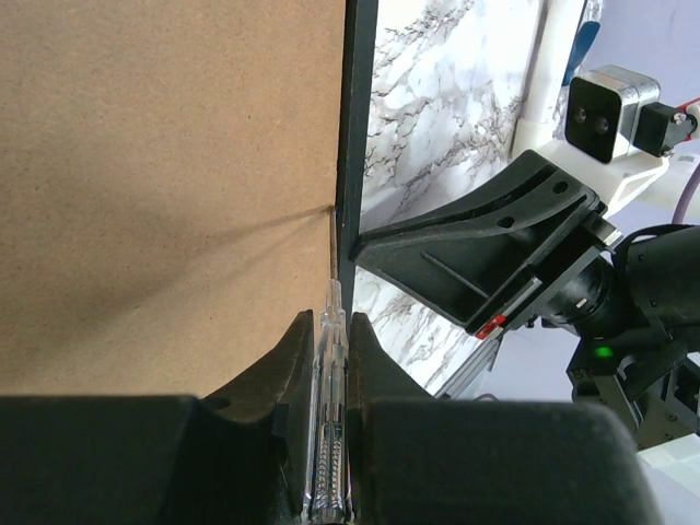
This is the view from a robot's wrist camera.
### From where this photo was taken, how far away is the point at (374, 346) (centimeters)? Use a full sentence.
The camera is separated from the point at (374, 346) by 11.0 centimeters.

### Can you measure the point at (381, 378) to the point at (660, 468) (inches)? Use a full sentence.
A string stretched from the point at (381, 378) to the point at (660, 468) would measure 12.8 inches.

